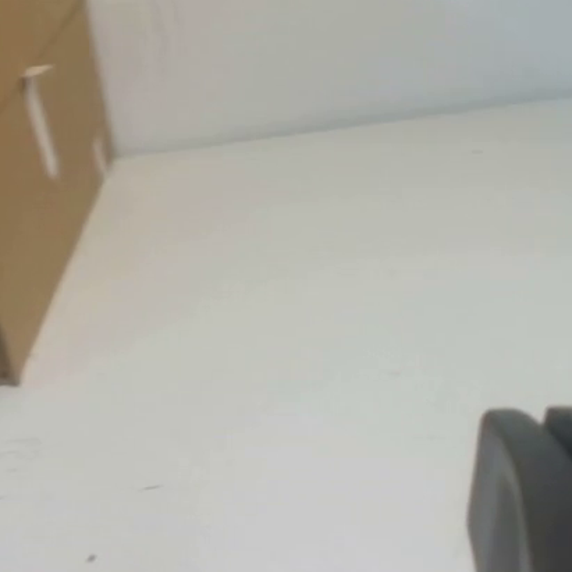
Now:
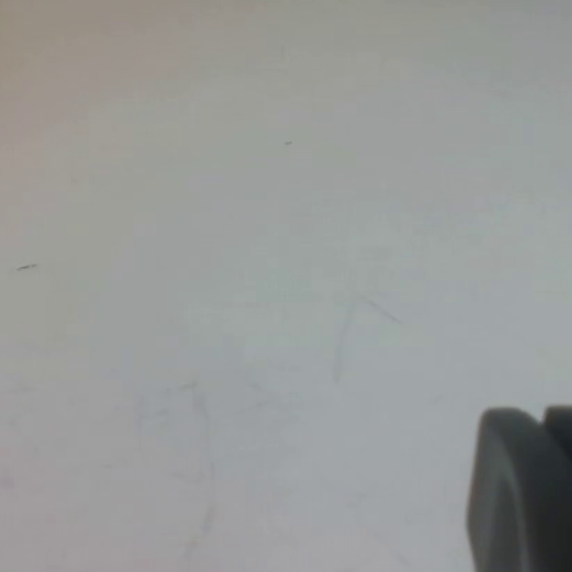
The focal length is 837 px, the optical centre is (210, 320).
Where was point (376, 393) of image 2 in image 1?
out of view
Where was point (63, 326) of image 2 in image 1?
[184, 556]
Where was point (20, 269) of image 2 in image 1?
[146, 491]
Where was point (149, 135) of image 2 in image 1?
[266, 359]
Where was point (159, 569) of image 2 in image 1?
out of view
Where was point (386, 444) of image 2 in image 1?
out of view
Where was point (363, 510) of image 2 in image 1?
out of view
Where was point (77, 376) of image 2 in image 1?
out of view
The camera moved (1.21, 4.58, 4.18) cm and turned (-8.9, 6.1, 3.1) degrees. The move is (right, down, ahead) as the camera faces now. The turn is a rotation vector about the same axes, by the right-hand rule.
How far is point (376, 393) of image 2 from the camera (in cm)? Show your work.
Match in image 1: out of view, so can't triangulate
Depth ≈ 30.0 cm
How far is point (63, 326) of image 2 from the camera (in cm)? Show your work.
Match in image 1: (184, 556)
Lens distortion: small
Without the rotation = (184, 556) rotated by (8.9, -6.1, -3.1) degrees = (105, 425)
Disparity in y = 425 − 326 = 99 px
Pixels from centre = 425 − 320 = 105 px
Depth = (focal length × move down − pixels from centre × move ahead) / disparity = (837 × 4.58 − 105 × 4.18) / 99 = (3833.46 − 438.9) / 99 = 3394.56 / 99 = 34.3 cm
